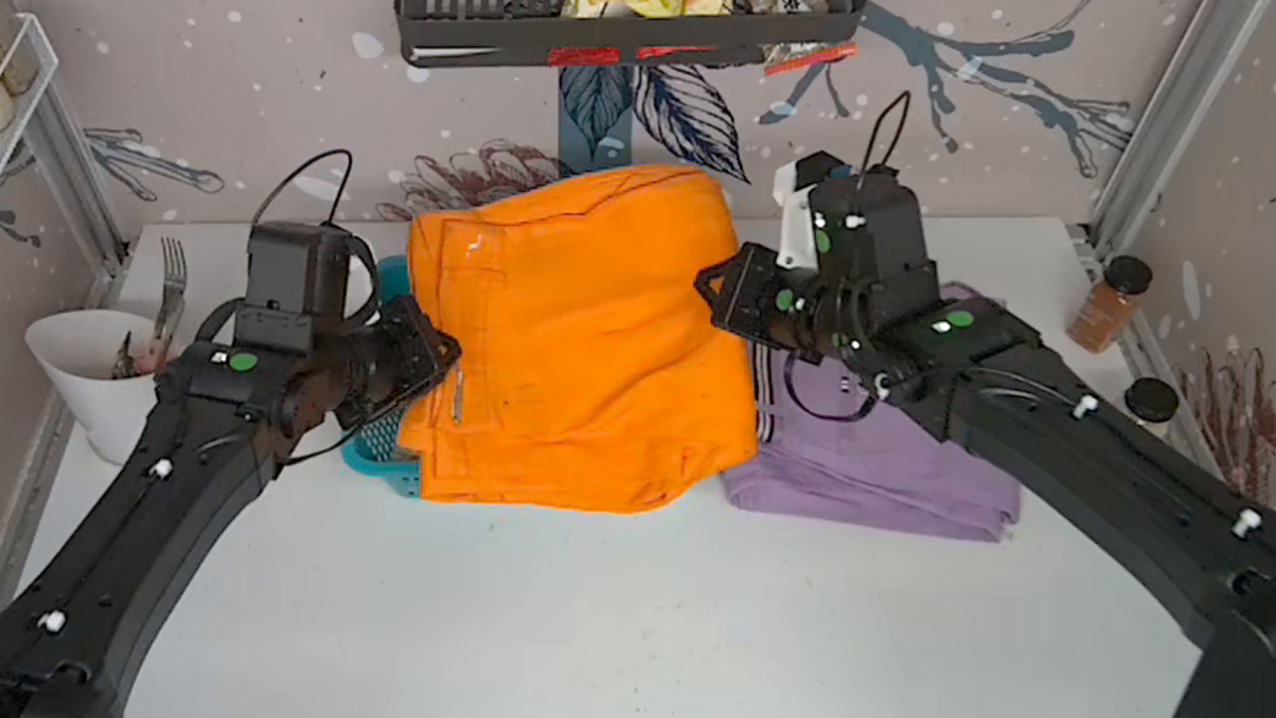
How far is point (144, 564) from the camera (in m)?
0.50
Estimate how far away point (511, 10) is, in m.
1.08
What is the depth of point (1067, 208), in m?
1.24
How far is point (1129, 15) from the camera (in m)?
1.09
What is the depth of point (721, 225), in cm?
87.3
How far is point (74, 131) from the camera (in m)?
1.16
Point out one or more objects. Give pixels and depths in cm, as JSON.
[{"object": "brown spice bottle", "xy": [1099, 323], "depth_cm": 109.0}, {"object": "white bottle black cap", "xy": [1152, 400], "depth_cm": 96.3}]
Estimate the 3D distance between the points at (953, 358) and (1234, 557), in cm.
17.3
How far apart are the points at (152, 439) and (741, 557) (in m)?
0.60
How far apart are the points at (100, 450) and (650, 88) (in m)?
0.68
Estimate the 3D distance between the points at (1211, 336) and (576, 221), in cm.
70.7
